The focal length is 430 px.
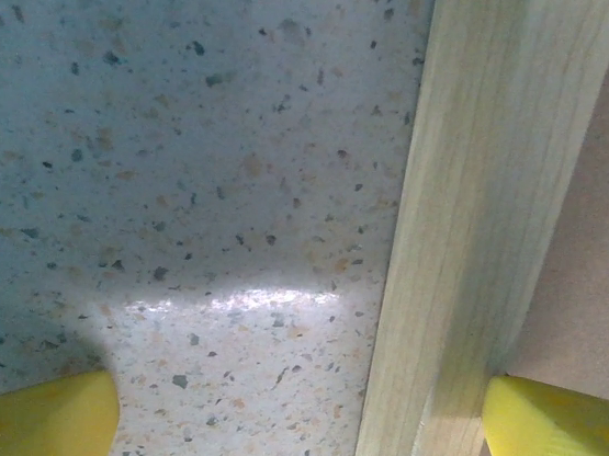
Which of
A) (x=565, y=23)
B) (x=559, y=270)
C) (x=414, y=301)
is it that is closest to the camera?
(x=565, y=23)

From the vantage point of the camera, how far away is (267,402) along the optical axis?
108 millimetres

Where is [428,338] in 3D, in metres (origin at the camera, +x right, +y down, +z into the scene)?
(0.026, 0.023, 0.090)

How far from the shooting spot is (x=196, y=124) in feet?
0.26

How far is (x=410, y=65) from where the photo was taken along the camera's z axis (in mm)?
86

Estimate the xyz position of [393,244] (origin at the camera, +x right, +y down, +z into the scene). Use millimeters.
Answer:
(21, 4, 100)

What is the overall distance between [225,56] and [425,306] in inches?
2.48

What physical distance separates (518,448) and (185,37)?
0.315ft

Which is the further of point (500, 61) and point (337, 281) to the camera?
point (337, 281)

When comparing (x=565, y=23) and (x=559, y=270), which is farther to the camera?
(x=559, y=270)

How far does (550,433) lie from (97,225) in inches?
3.45

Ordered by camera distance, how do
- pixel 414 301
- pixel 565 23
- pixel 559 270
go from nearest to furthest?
pixel 565 23
pixel 414 301
pixel 559 270

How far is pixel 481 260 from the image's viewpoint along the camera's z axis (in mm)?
81

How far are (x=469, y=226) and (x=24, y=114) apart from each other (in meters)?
0.08

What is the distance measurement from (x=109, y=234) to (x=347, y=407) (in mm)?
78

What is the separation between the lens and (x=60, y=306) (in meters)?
0.08

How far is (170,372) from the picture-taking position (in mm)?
96

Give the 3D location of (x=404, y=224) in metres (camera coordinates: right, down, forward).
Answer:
(0.022, -0.001, 0.095)

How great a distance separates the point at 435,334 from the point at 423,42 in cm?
5.9

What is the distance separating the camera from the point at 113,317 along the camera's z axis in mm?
87

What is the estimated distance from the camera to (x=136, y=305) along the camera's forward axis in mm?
88

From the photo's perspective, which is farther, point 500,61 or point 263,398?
point 263,398

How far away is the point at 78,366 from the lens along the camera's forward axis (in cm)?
8.9
